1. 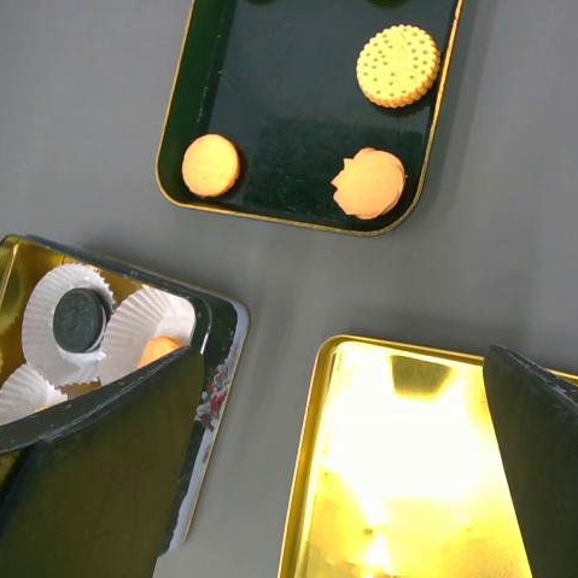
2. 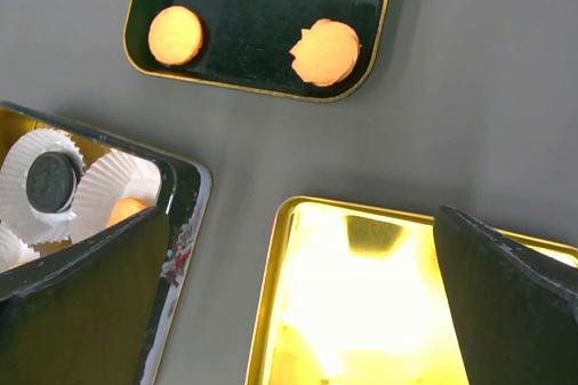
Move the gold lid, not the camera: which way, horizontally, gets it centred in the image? Left
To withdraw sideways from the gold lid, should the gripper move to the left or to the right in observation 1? Left
